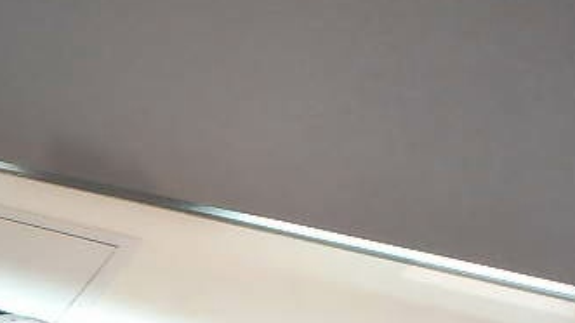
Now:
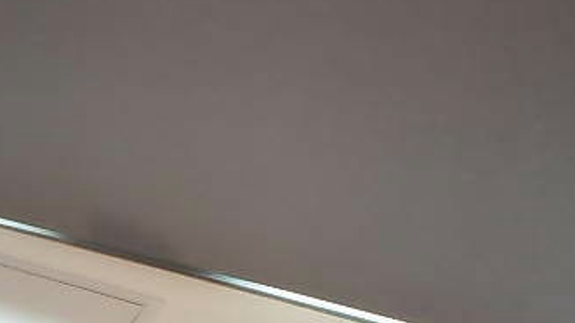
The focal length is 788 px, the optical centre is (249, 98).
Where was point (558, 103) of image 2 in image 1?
out of view
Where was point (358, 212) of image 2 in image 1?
[377, 120]
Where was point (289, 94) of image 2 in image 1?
out of view
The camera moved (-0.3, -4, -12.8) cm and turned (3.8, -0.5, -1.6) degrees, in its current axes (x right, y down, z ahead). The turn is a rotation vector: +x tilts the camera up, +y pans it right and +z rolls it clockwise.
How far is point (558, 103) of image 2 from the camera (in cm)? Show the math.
Match in image 1: out of view, so can't triangulate
Depth by eye ≈ 48.3 cm
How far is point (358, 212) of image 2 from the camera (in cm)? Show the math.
Match in image 1: (377, 120)
Lens distortion: small
Corrected for the turn = (377, 120) rotated by (-3.8, 0.5, 1.6) degrees = (383, 176)
Shift in y = 176 − 212 = -36 px
Pixels from centre = 176 − 98 = 78 px
Depth = (focal length × move down − pixels from centre × move ahead) ÷ shift = (788 × (-4) − 78 × (-12.8)) ÷ (-36) = (-3152 − (-998.4)) ÷ (-36) = -2153.6 ÷ (-36) = 59.8 cm
